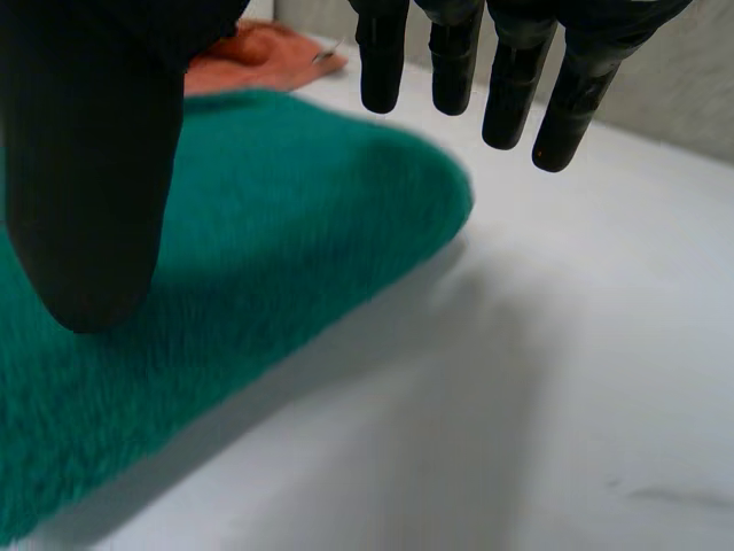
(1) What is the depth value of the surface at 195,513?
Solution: 11.8 cm
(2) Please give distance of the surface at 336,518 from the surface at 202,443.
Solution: 4.6 cm
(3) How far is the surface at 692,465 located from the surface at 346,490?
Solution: 12.0 cm
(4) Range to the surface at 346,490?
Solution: 13.0 cm
